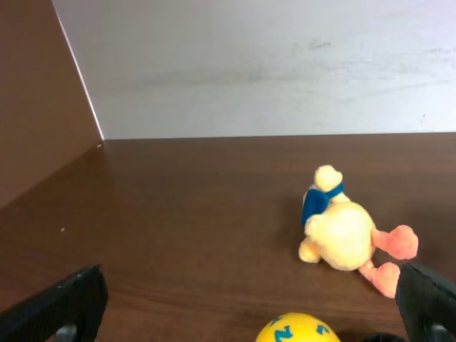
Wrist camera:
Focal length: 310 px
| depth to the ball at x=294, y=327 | 201 millimetres |
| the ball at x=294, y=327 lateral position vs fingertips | right by 27 millimetres |
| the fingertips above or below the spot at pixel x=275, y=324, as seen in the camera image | above |
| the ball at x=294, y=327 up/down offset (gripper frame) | down by 108 millimetres |
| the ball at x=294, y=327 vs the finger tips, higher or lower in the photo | lower |
